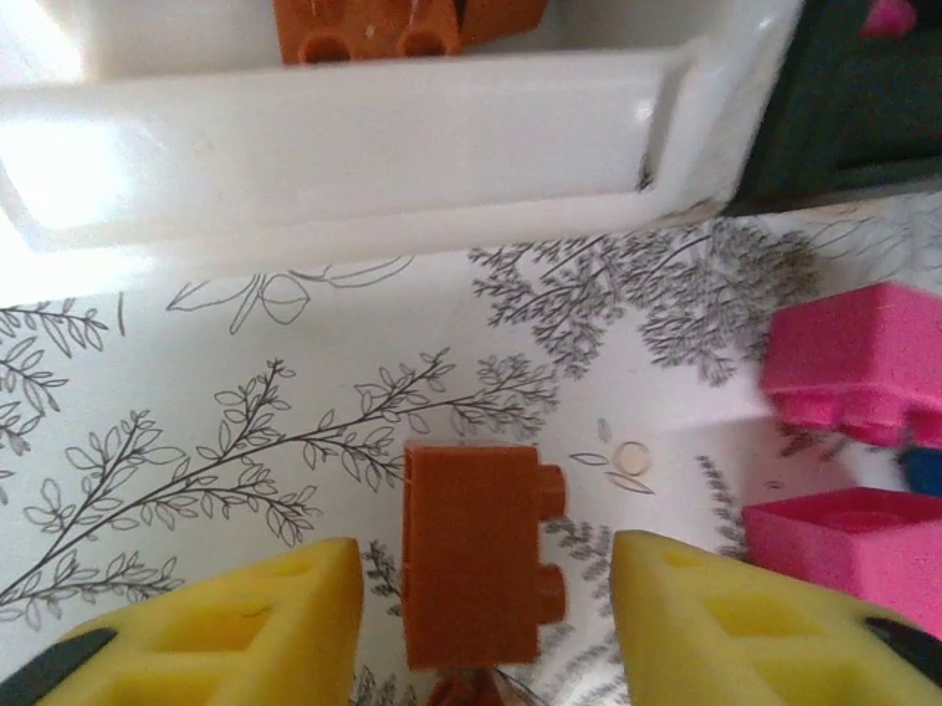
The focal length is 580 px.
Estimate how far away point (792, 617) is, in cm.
6.5
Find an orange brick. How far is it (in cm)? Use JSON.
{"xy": [479, 552], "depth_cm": 8.4}
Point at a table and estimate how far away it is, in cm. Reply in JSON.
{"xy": [221, 383], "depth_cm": 11.0}
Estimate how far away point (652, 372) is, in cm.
12.4
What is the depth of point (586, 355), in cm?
12.2
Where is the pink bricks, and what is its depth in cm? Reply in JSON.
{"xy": [861, 361], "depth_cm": 10.1}
